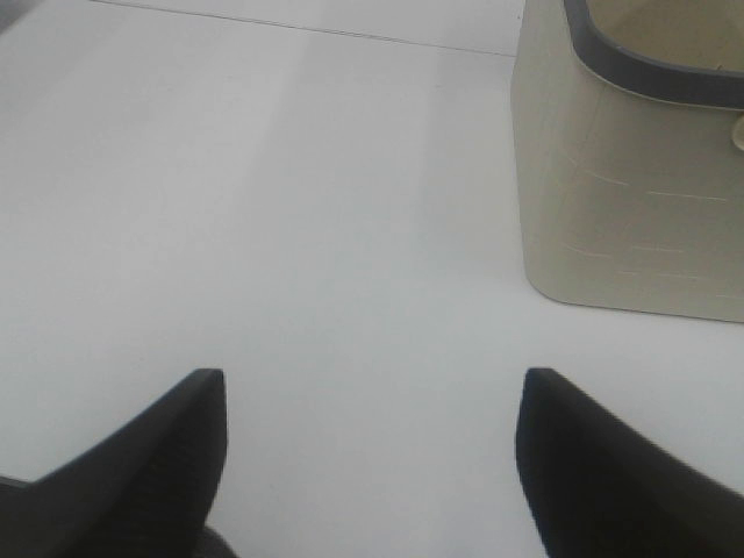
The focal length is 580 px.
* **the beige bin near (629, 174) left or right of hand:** right
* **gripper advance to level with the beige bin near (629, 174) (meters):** 0.230
